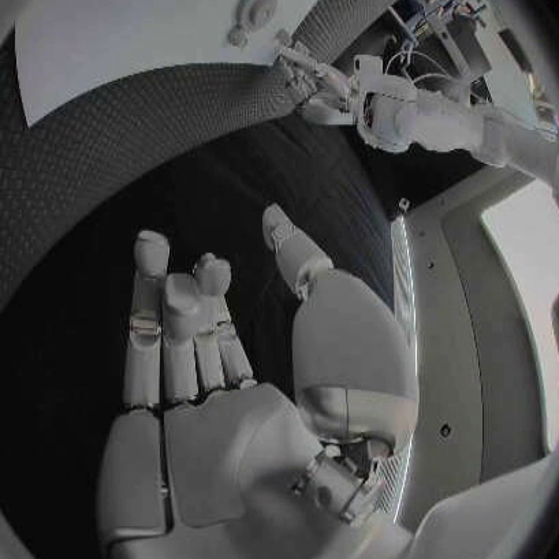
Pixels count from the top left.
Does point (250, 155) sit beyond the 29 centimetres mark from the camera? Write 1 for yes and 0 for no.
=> 1
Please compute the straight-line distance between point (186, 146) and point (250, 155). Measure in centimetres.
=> 52.5 centimetres.
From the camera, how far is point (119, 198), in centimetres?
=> 36.9 centimetres.
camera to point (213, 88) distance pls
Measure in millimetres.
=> 201 millimetres.
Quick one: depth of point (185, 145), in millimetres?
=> 250 millimetres.
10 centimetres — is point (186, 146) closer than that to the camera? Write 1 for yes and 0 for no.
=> 0
